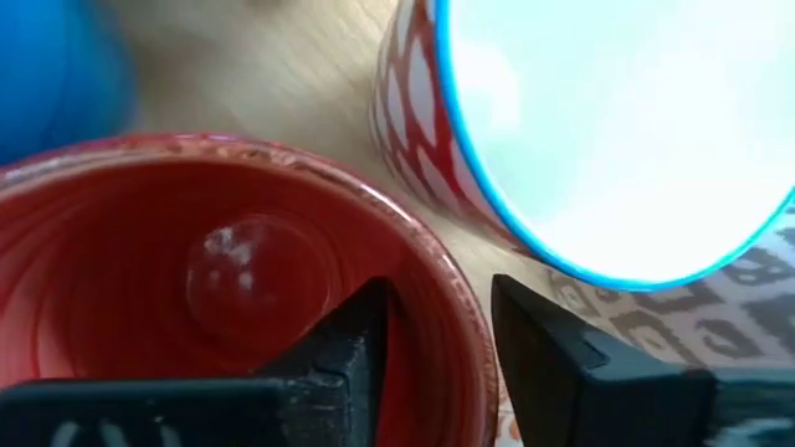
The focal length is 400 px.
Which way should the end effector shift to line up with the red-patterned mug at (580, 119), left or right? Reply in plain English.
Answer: Compared with the jaws, the red-patterned mug at (580, 119) is off to the right.
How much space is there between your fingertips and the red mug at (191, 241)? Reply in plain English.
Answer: From the fingertips, the distance to the red mug at (191, 241) comes to 8.4 centimetres.
